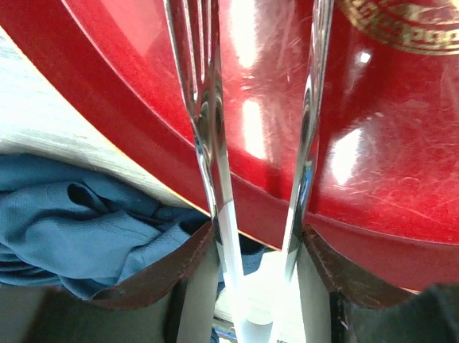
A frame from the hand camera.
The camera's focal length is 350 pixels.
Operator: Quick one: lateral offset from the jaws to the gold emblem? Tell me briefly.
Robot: Approximately 50mm right.
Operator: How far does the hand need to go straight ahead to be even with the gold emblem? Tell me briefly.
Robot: That'd be 15mm.
